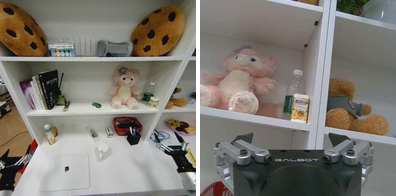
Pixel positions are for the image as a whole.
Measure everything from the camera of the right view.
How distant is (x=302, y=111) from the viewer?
1.421 ft

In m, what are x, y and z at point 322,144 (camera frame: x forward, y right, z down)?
(0.396, 0.059, 0.114)

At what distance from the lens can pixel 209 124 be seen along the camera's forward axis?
0.559 m

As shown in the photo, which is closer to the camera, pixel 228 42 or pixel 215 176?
pixel 215 176

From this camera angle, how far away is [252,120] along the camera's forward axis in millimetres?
370

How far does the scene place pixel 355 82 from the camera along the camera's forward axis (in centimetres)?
72.0

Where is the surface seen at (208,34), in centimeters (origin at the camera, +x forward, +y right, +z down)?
(61.9, -36.8, -26.0)

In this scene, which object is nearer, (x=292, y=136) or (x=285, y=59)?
(x=292, y=136)

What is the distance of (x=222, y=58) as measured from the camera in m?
0.613

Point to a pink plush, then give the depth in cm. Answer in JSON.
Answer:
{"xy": [234, 84], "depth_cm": 47.5}

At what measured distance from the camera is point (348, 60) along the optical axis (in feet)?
2.378

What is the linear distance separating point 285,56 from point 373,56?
1.156 ft

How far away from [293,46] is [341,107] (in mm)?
318

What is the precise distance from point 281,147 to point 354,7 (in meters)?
0.593

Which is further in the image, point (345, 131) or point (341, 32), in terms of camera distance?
point (341, 32)

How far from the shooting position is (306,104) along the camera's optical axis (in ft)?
1.439

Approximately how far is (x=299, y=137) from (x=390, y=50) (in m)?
0.468

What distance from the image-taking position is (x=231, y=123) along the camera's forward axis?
22.71 inches

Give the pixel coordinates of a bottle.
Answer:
(291, 96)
